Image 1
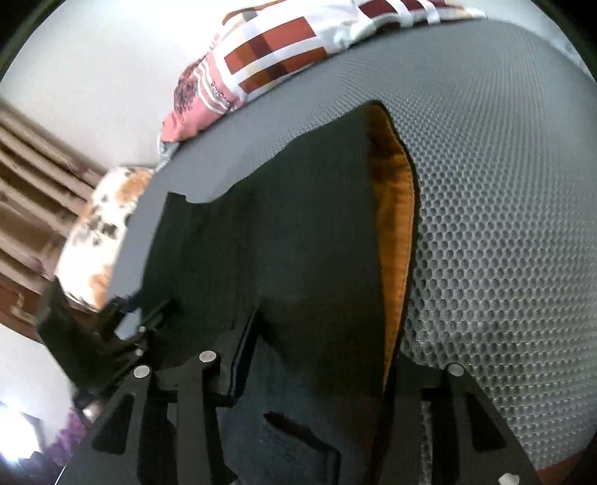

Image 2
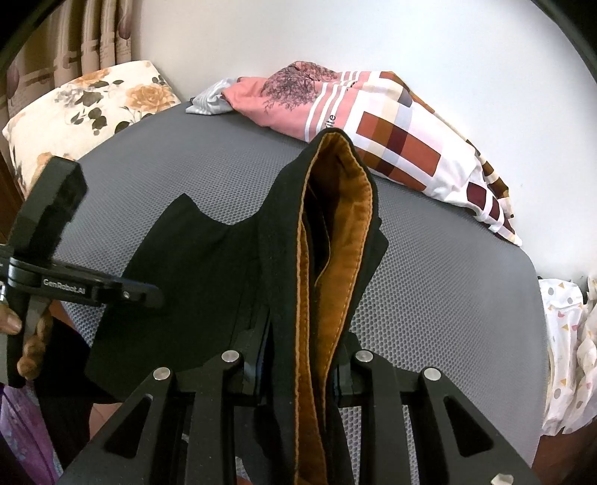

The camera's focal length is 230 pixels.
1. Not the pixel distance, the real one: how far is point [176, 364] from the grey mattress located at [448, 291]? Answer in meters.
0.380 metres
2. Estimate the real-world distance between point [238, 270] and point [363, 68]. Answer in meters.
0.557 metres
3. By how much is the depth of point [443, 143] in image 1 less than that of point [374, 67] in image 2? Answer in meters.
0.255 metres
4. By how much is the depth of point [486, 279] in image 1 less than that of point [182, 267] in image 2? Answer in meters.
0.135 metres
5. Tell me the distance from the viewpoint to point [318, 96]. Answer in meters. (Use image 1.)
0.281 metres
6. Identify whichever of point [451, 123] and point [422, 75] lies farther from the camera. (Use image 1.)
point [422, 75]
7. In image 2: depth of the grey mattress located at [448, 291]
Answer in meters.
0.305 metres
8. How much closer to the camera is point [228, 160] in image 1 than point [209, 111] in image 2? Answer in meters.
0.155 metres
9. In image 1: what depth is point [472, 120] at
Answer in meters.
0.138 metres
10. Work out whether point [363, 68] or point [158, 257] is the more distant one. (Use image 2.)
point [363, 68]
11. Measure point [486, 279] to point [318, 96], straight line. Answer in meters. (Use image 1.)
0.312 metres
